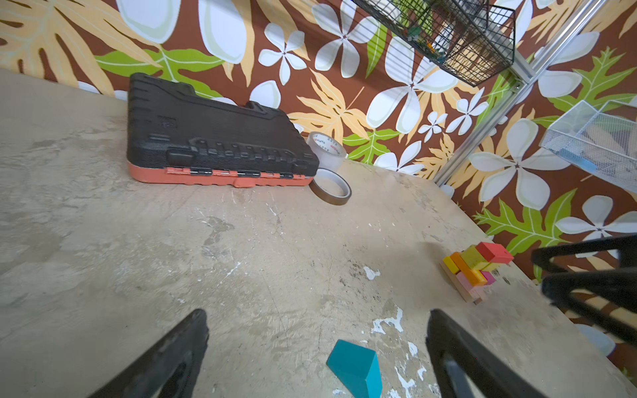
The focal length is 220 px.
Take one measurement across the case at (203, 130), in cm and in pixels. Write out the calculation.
Real size ≈ 25.8 cm
Edge pixels: (127, 127), (301, 136)
Apparent size = √((301 - 127)² + (136 - 127)²) = 174 px
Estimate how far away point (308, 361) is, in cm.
21.3
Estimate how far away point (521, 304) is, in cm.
46.5
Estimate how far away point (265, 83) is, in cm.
46.4
